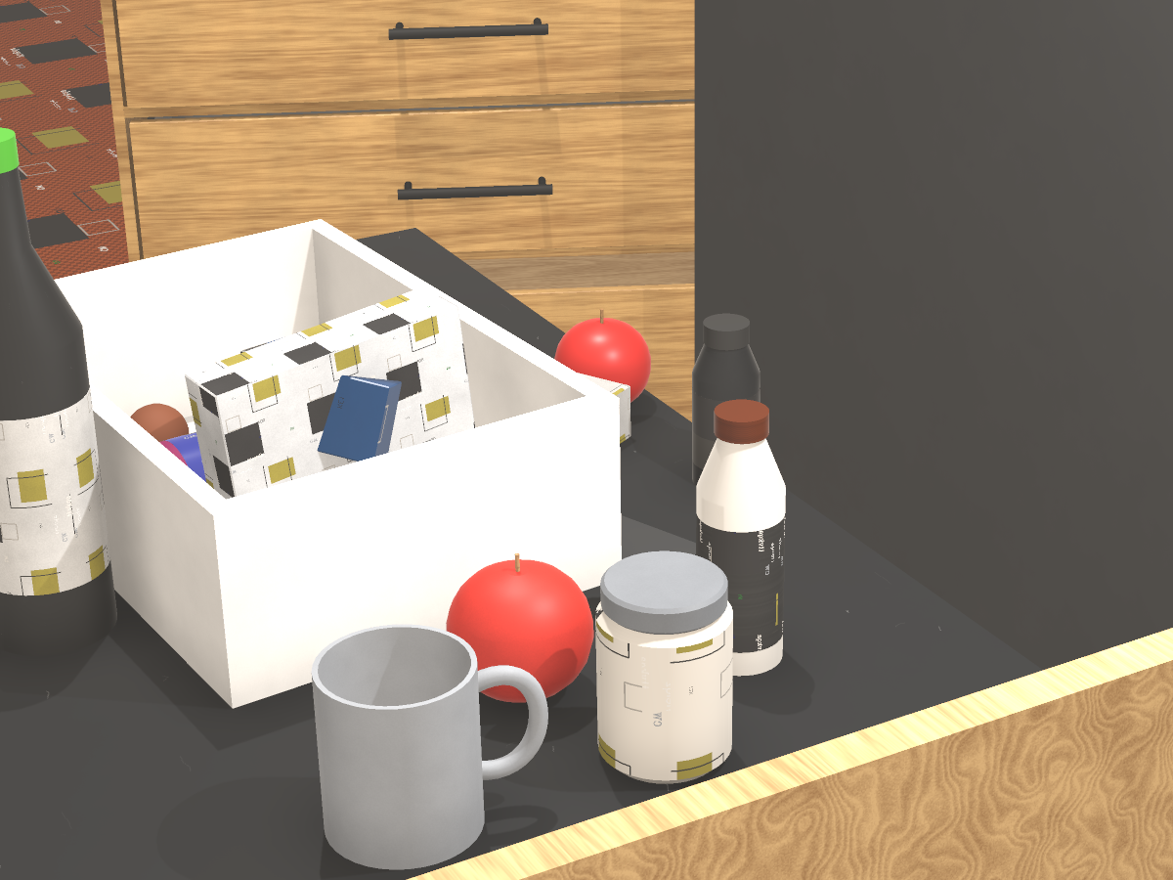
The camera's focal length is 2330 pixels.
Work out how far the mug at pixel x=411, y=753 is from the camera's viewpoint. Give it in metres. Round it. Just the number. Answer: 1.1
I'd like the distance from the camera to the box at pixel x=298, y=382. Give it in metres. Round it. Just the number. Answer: 1.3
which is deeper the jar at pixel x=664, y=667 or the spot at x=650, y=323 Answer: spot at x=650, y=323
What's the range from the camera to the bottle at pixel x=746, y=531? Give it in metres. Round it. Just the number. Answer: 1.3
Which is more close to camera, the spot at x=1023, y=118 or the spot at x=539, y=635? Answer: spot at x=539, y=635
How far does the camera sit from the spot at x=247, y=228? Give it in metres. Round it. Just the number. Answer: 2.4
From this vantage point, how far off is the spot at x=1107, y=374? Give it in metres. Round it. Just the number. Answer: 1.7
